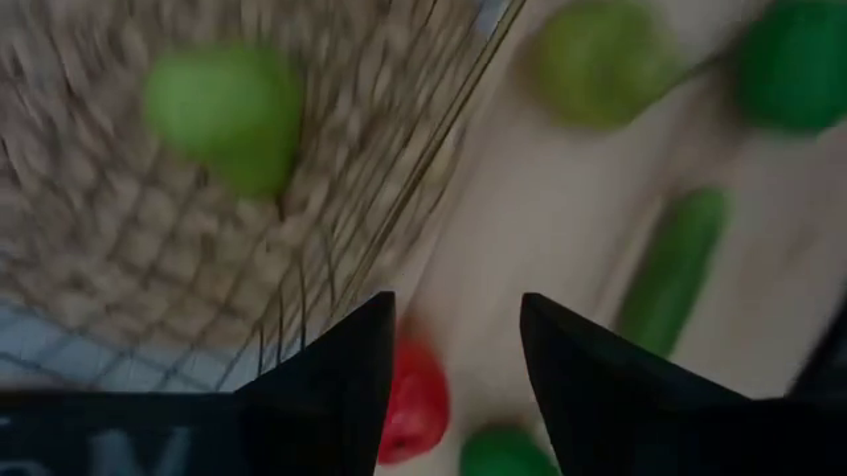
> When a scanner sweeps this picture from top to bottom, does it reach the cucumber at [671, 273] earlier than the green pear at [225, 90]?
no
> For someone standing across from the camera and looking straight back at it, is the green pear to the right or left of the cucumber?
right
> In the camera's view, which direction should the gripper travel to reach the cucumber, left or right?
right
> Would the cucumber have a bigger row number than the green pear in an image array where row 0 is the top?
yes
> If two balls were rolled at equal speed straight from the camera, one to the green pear and one to the cucumber, which object would be hit later, the cucumber or the green pear?
the cucumber
> Pulling the green pear to centre it in the picture: is the trailing edge its left or right side?
left
